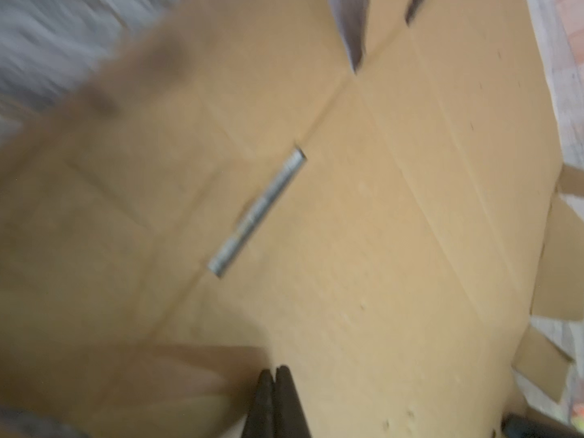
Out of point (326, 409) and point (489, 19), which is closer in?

Point (326, 409).

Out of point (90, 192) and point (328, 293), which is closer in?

Point (90, 192).

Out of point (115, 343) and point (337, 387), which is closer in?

Point (115, 343).

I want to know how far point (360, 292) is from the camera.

12.5 centimeters.

